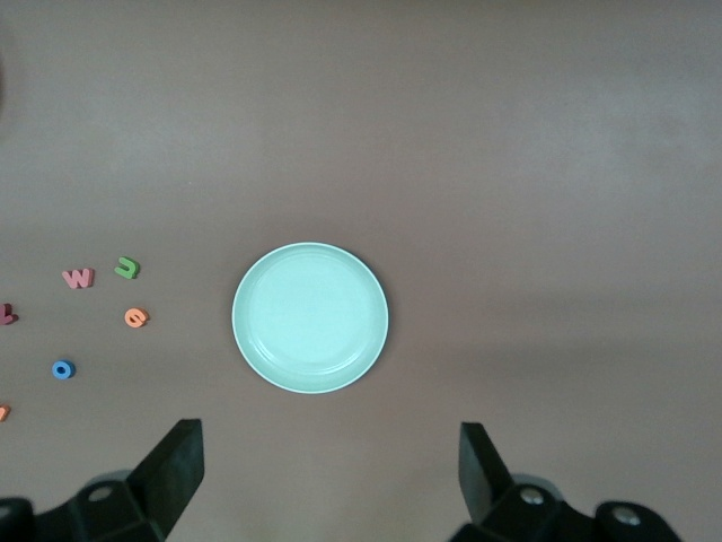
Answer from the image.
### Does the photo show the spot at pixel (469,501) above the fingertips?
no

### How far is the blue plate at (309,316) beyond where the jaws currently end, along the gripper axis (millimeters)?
409

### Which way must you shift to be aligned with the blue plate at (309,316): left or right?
left

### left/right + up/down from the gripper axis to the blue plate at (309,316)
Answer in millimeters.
left: 56; down: 45

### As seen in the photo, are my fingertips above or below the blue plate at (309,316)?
below

